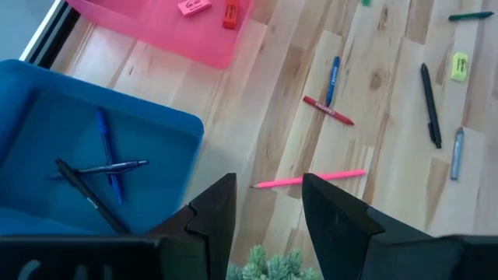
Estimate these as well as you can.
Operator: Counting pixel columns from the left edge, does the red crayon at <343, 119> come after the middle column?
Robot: yes
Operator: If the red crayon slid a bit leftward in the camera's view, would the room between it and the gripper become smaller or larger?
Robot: smaller
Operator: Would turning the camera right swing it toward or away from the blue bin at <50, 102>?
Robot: away from
